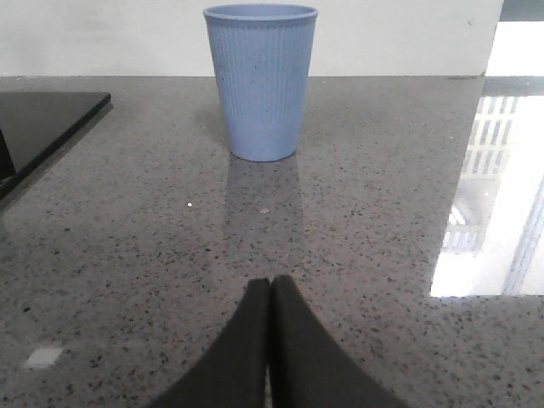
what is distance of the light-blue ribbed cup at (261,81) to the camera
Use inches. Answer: Roughly 11 inches
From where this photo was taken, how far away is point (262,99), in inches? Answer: Roughly 12 inches
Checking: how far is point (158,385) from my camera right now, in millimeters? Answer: Roughly 161 millimeters
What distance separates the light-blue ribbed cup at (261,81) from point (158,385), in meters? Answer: Roughly 0.20 meters
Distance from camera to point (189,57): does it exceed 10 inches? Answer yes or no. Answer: Yes
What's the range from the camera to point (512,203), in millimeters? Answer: Roughly 281 millimeters
